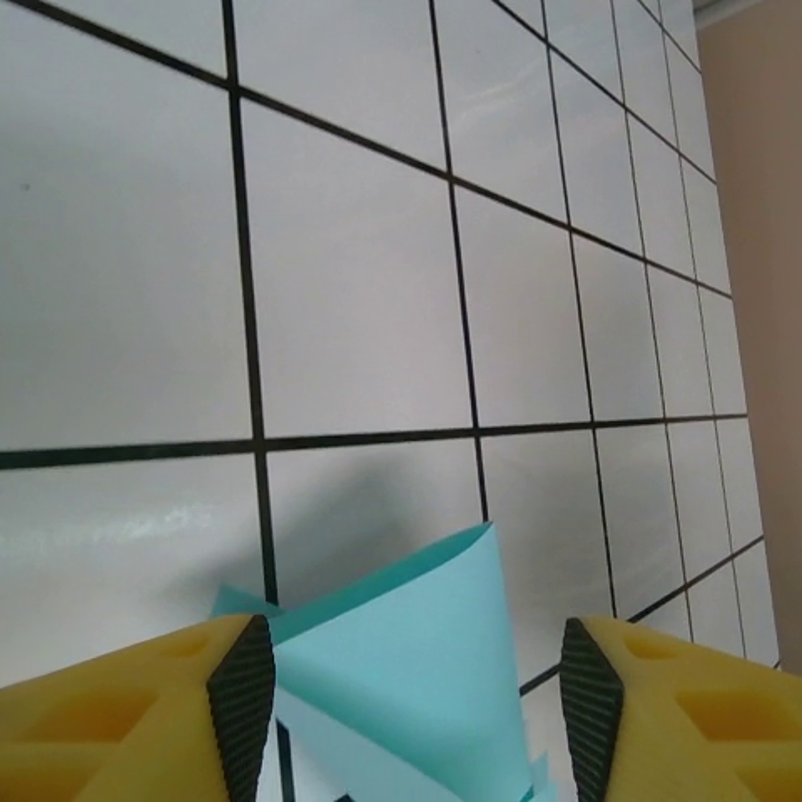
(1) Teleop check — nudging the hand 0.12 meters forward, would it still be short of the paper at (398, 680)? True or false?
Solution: False
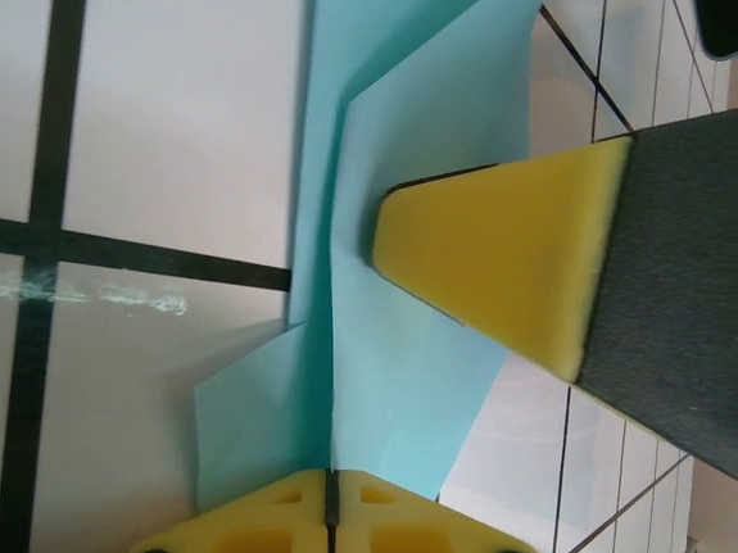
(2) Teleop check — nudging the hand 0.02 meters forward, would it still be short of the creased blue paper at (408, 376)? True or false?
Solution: True
